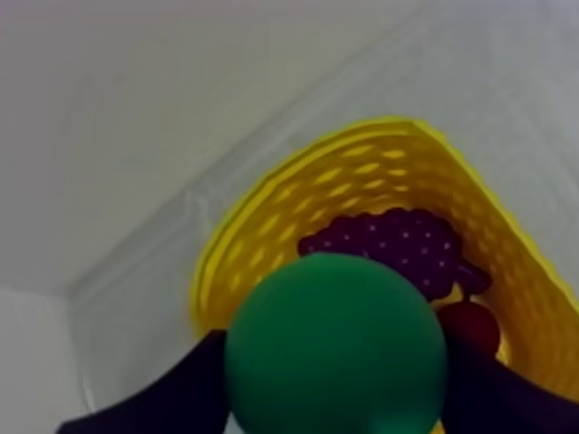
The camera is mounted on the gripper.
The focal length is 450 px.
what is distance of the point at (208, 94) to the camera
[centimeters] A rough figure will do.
about 37 centimeters
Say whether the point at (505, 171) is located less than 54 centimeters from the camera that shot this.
yes
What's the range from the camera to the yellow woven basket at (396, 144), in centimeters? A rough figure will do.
about 27 centimeters
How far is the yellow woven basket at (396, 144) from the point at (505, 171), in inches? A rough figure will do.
about 5 inches
